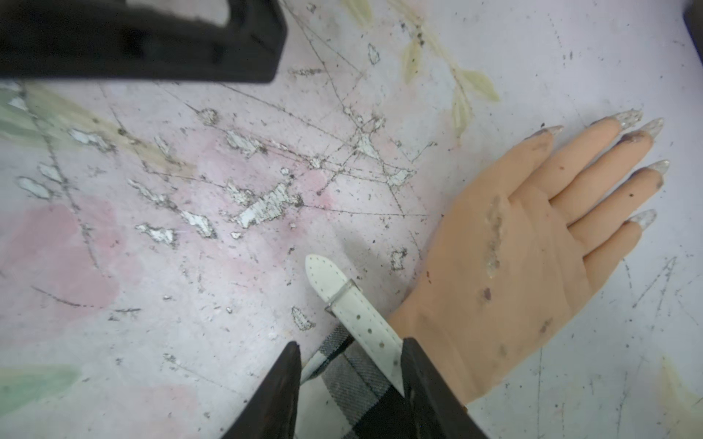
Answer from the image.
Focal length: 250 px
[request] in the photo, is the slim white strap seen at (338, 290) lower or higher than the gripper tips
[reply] In the photo, the slim white strap seen at (338, 290) appears higher than the gripper tips.
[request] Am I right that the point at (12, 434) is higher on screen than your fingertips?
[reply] No.
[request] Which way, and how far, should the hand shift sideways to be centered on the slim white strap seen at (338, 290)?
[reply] 5mm to the left or so.
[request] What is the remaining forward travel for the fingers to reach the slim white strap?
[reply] Around 19mm to go.
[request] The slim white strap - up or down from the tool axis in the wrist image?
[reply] Up in the wrist-cam view.
